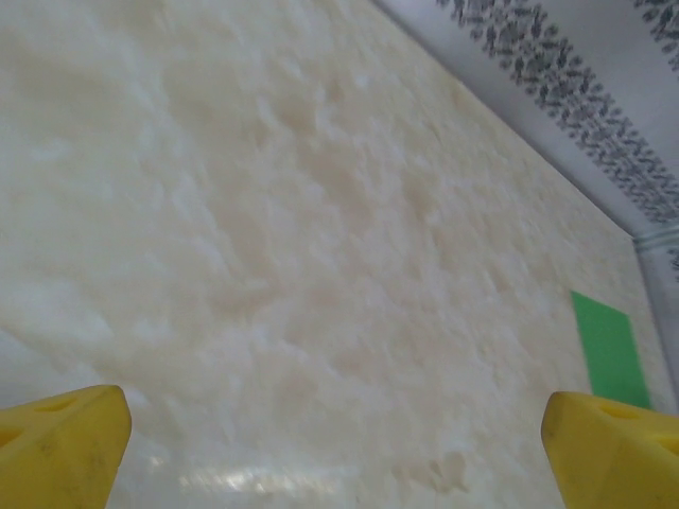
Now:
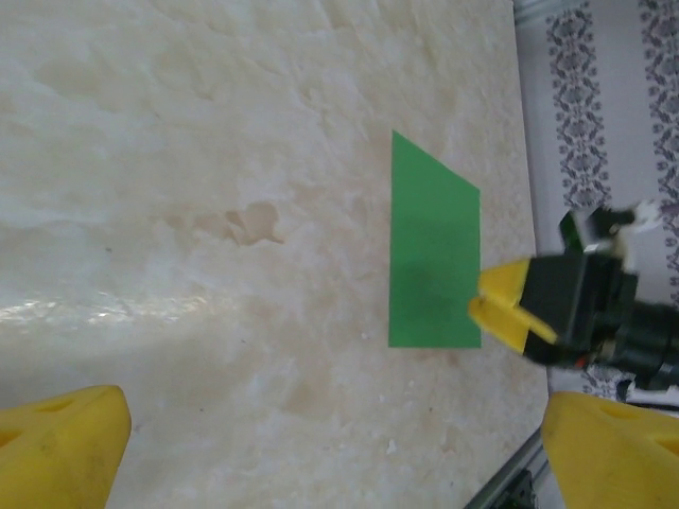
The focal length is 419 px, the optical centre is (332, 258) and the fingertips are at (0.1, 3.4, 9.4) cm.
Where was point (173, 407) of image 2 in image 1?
out of view
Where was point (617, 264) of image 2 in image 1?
out of view
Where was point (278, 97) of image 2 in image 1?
[464, 354]
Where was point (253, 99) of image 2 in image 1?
[447, 361]
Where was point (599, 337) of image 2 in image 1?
out of view
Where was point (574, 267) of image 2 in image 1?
out of view
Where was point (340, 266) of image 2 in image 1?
out of view
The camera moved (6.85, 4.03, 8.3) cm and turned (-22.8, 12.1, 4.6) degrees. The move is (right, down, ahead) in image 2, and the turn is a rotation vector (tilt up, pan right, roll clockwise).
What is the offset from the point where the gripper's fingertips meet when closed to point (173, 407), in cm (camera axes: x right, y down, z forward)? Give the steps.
In image 1: out of view, so can't triangulate
Estimated depth: about 20.5 cm
Right of the camera: about -7.9 cm
Down from the camera: about 7.4 cm
Offset = (right, down, depth) - fingertips = (-7.9, 7.4, 20.5) - (0.1, 3.4, 9.4) = (-8.0, 4.0, 11.1) cm
Between the fingers? no
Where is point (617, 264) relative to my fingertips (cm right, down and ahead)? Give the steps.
In image 1: out of view, so can't triangulate
Estimated depth: about 26.3 cm
Right of the camera: about 18.2 cm
Down from the camera: about 0.4 cm
Offset = (right, down, depth) - fingertips = (18.2, 0.4, 26.3) - (0.1, 3.4, 9.4) = (18.1, -3.0, 16.9) cm
Between the fingers? no
